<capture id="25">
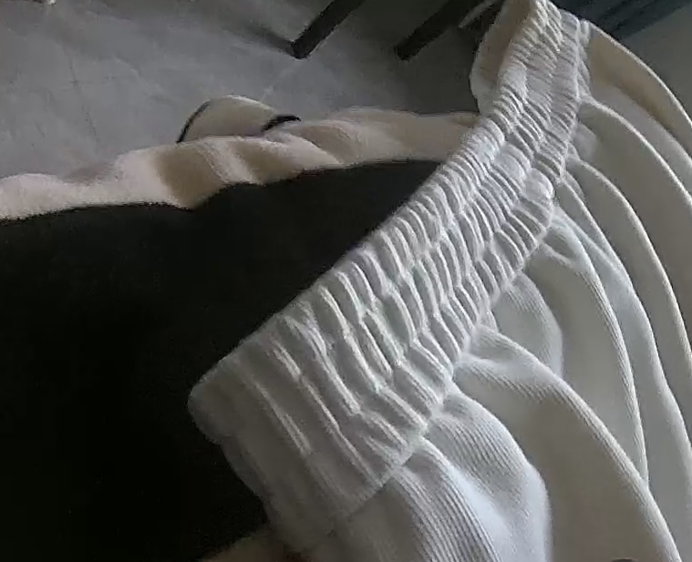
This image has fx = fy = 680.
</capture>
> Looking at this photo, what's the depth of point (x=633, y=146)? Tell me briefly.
Depth: 13.0 inches.
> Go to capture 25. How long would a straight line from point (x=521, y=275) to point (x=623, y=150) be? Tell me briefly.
~5.5 inches
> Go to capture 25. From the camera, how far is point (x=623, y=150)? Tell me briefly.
Estimated at 13.0 inches.
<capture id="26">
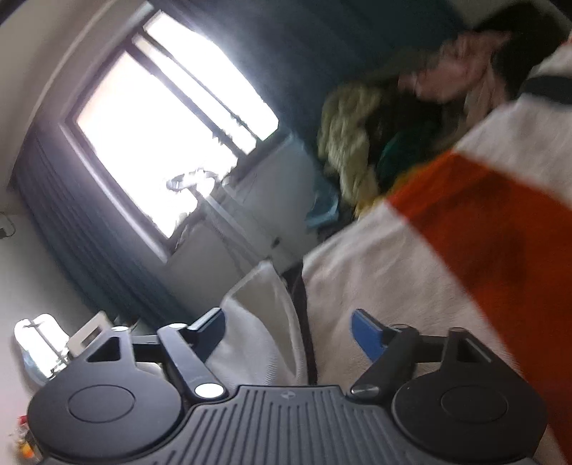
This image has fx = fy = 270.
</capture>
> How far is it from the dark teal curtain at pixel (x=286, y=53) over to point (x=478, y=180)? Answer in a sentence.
My estimate is 52.5 inches.
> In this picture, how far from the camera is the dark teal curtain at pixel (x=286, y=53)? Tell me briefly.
Roughly 43.4 inches from the viewpoint.
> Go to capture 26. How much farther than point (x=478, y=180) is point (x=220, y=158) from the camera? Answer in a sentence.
It's 53.9 inches deeper.
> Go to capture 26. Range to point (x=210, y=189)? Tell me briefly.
Estimated at 54.4 inches.
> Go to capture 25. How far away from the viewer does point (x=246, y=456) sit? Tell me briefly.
About 5.9 inches from the camera.
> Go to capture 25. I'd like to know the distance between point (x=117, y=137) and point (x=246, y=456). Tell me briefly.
roughly 39.3 inches
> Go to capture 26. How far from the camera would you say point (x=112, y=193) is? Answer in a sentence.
Its depth is about 62.2 inches.
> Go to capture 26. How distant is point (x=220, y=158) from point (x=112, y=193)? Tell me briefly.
Around 33.3 inches.
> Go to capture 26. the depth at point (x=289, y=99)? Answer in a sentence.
It's 46.4 inches away.
